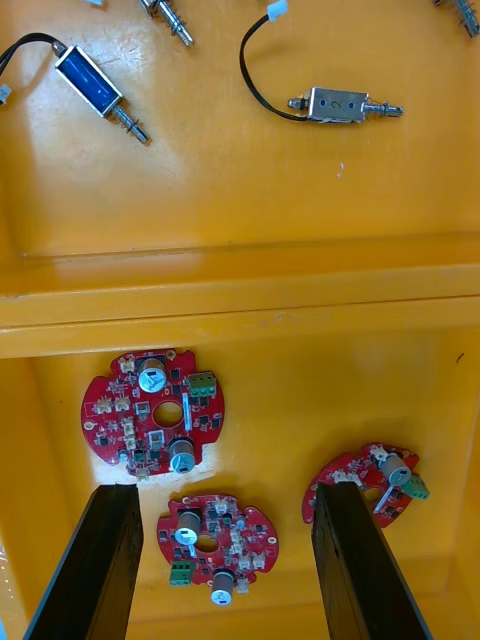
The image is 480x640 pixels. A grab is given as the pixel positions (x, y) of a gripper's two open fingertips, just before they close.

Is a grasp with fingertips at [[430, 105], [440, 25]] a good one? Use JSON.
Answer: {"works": false, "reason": "misses"}

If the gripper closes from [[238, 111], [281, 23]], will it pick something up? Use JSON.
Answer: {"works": false, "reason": "misses"}

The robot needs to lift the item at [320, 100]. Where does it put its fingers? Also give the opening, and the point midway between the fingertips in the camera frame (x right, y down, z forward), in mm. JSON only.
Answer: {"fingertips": [[337, 146], [346, 71]], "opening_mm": 37, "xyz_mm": [60, -108, 210]}

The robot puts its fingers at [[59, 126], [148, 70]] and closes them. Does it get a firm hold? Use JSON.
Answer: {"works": true}

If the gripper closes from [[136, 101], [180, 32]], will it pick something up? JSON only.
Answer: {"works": false, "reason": "finger_hits_object"}

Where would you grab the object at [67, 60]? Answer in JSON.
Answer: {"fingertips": [[86, 130], [135, 75]]}

